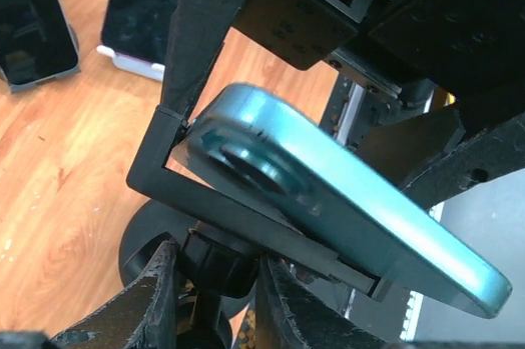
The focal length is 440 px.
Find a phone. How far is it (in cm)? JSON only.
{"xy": [253, 148], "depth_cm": 7.7}
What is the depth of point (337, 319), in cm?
8.7
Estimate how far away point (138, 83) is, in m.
0.448
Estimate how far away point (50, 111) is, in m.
0.421
